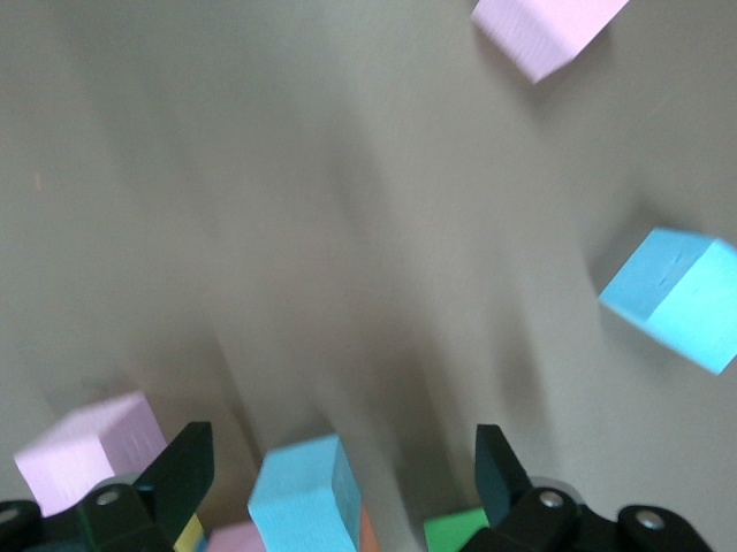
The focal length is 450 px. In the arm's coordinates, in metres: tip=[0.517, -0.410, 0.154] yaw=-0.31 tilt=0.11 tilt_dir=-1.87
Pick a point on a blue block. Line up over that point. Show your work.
Blue block: at (674, 288)
Where the gripper would land: (357, 322)
Error right in the image ≈ 0.187 m
Error up in the image ≈ 0.035 m
Image right, in the arm's axes = (cos(yaw), sin(yaw)) = (cos(-0.31), sin(-0.31)) = (0.952, -0.305)
Image up, in the arm's axes = (-sin(yaw), cos(yaw)) = (0.305, 0.952)
Move = error right × image right + error up × image up = 0.187 × (0.952, -0.305) + 0.035 × (0.305, 0.952) = (0.189, -0.024) m
Target = tip + move = (0.517, -0.410) + (0.189, -0.024) = (0.706, -0.434) m
Distance to move = √(0.189² + (-0.024)²) = 0.191 m
Lined up before the move (within 0.02 m)? 0.191 ≥ 0.02, so no
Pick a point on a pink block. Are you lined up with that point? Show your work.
Pink block: at (111, 437)
Where the gripper would land: (357, 322)
Error right in the image ≈ -0.165 m
Error up in the image ≈ -0.063 m
Image right, in the arm's axes = (cos(yaw), sin(yaw)) = (cos(-0.31), sin(-0.31)) = (0.952, -0.305)
Image up, in the arm's axes = (-sin(yaw), cos(yaw)) = (0.305, 0.952)
Move = error right × image right + error up × image up = -0.165 × (0.952, -0.305) + (-0.063) × (0.305, 0.952) = (-0.176, -0.010) m
Target = tip + move = (0.517, -0.410) + (-0.176, -0.010) = (0.341, -0.420) m
Distance to move = √((-0.176)² + (-0.010)²) = 0.176 m
Lined up (within 0.02 m)? 0.176 ≥ 0.02, so no
